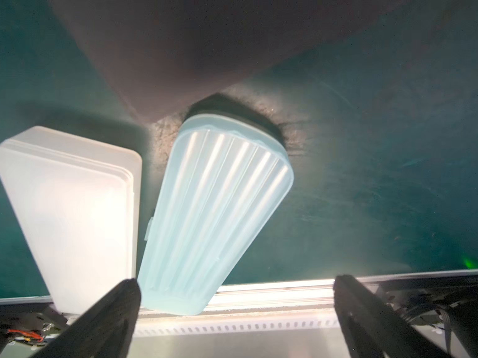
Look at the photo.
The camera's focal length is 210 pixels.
Does the white pencil case seen at (71, 205) fall inside the left half of the frame?
(a) yes
(b) no
Answer: (a) yes
Sorting detections by x descending, would the white pencil case seen at (71, 205) come after or before an object sitting exactly at the image centre?
(a) before
(b) after
Answer: (b) after
